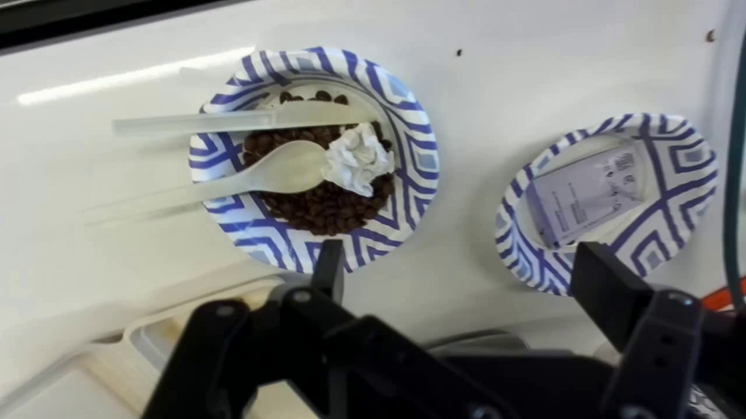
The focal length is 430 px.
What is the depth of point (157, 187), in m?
0.30
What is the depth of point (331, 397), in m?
0.10
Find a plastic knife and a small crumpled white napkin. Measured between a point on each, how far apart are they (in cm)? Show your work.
Plastic knife: pixel (233, 120), depth ~ 24.3 cm
Small crumpled white napkin: pixel (357, 157), depth ~ 26.7 cm
Offset across the image ~ 7.2 cm
Depth offset = 26.7 - 24.3 = 2.4 cm
Total distance = sqrt(offset across the image**2 + depth offset**2) = sqrt(7.2**2 + 2.4**2) = 7.6 cm
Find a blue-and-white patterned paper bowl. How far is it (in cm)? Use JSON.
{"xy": [417, 145], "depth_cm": 25.6}
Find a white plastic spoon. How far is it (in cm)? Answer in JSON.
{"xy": [292, 169], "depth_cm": 27.9}
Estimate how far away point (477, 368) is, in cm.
9.1
